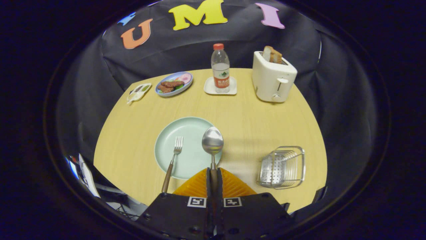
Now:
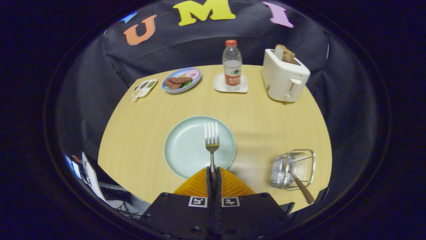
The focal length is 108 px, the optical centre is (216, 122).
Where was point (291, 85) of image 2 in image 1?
[278, 85]
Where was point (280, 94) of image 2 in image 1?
[268, 94]
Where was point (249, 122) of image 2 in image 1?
[238, 123]
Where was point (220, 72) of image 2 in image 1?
[211, 75]
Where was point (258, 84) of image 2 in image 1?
[247, 86]
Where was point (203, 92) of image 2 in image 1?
[194, 95]
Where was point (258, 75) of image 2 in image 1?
[248, 78]
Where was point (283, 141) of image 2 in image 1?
[272, 141]
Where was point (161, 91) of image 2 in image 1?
[154, 94]
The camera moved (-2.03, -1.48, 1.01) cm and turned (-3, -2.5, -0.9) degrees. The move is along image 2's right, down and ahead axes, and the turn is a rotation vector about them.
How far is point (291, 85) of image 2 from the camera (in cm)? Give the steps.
Same point in image 1: (278, 85)
Lens distortion: too large to triangulate
Estimated depth ≈ 26.0 cm
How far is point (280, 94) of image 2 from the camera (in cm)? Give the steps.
Same point in image 1: (268, 94)
Lens distortion: too large to triangulate
Estimated depth ≈ 32.1 cm
